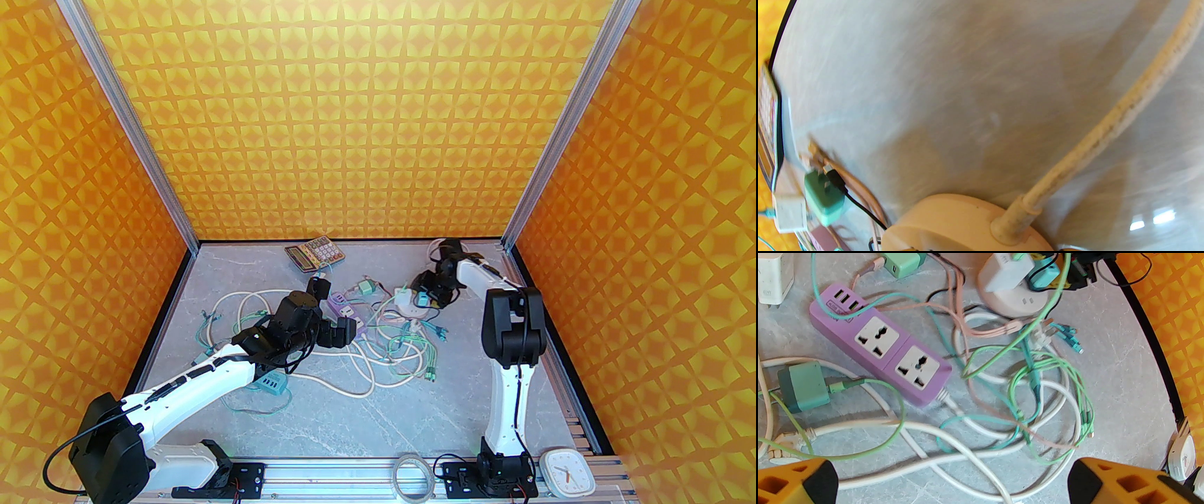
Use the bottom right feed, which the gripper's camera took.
Operator: Is the target, the white charger at pixel 1008,270, left or right of where the fingers are?
1: left
2: right
Robot: 2
Operator: how far r the fingers from the round white socket at pixel 1009,301
1: 0.17m
2: 0.28m
3: 0.10m
Robot: 2
Operator: Determine how far the end effector tips are from the teal plug at pixel 1043,275.
1: 0.31m
2: 0.54m
Robot: 1
Operator: How long is a straight line from the fingertips to the purple power strip at pixel 881,343?
1: 0.19m
2: 0.36m
Robot: 1
Operator: I need the approach-axis distance from the fingertips to the white charger at pixel 1008,270.
1: 0.26m
2: 0.18m
Robot: 1
Operator: wrist view, fingers at the white charger at pixel 1008,270, up or down?
1: up
2: down
Robot: 1
